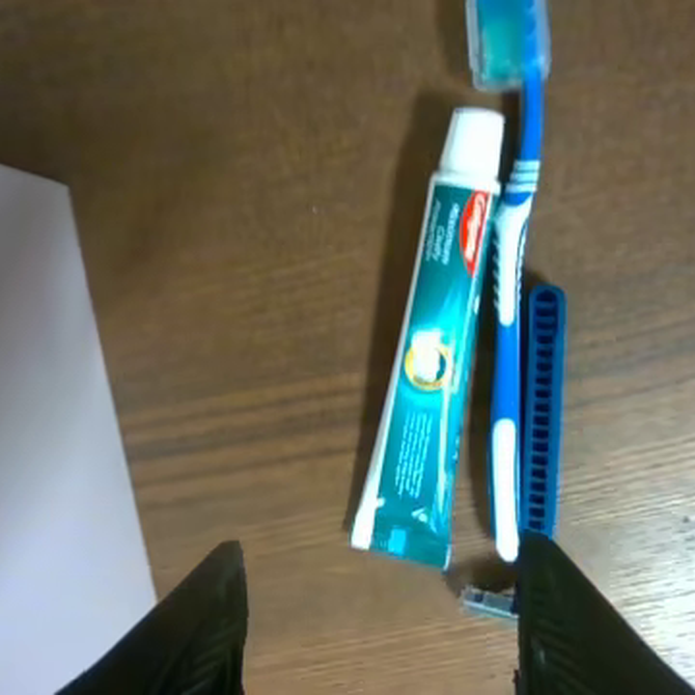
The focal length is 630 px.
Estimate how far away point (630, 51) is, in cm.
20.3
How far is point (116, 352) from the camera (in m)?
0.220
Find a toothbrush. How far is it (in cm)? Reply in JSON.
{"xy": [524, 180], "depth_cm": 19.6}
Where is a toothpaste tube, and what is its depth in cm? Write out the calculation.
Position in the image: (404, 520)
Opposite edges: (398, 557), (463, 108)
Size in the image = sqrt((463 - 398)^2 + (557 - 108)^2) = 454 px
Physical size: about 14.7 cm
Distance = focal length * physical size / size in the image = 630 * 14.7 / 454 = 20.4 cm
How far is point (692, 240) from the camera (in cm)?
20.6
